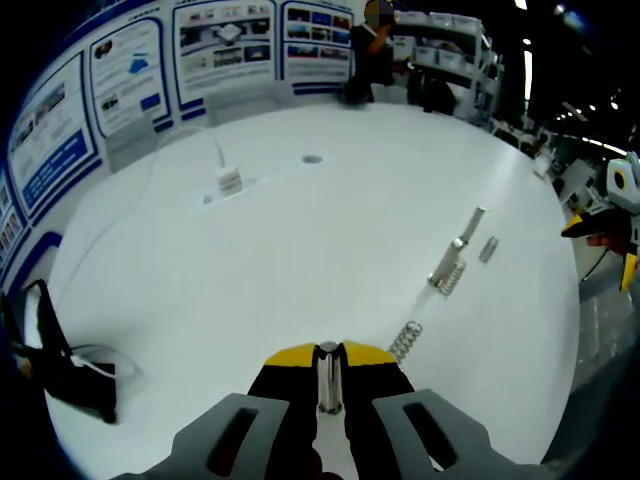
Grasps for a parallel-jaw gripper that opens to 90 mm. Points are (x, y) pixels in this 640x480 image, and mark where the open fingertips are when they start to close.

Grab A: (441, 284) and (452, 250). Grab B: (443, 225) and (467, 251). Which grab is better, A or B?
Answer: A

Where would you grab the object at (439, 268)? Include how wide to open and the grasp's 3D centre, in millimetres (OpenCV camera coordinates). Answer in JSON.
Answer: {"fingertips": [[432, 249], [458, 281]], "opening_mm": 44, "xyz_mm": [117, 19, 180]}

